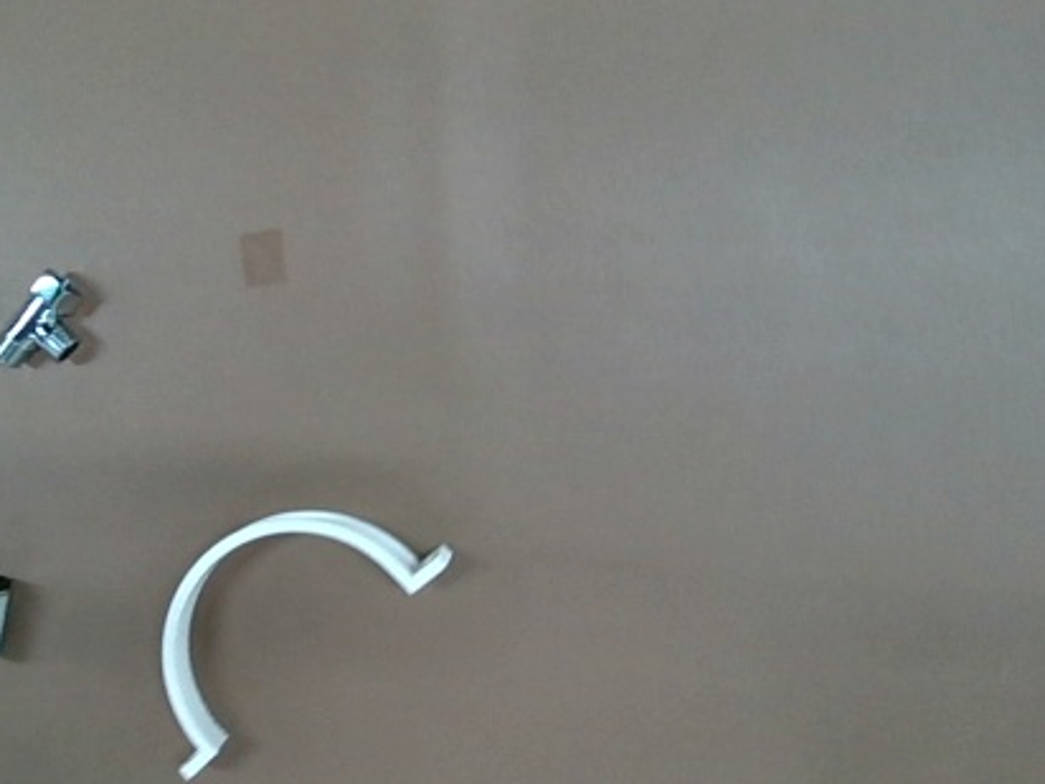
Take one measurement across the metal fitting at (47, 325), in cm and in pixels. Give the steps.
Real size ≈ 5.2 cm
Edges: (25, 360), (73, 285)
Apparent size = √((73 − 25)² + (360 − 285)²) = 89 px
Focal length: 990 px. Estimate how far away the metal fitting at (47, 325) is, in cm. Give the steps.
Depth = focal length × real size / apparent size = 990 × 5.2 / 89 = 57.8 cm
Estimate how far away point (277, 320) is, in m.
0.542
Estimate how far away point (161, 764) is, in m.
0.581
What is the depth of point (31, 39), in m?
0.541
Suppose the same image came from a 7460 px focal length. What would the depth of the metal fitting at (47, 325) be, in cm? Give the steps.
Depth = focal length × real size / apparent size = 7460 × 5.2 / 89 = 435.9 cm
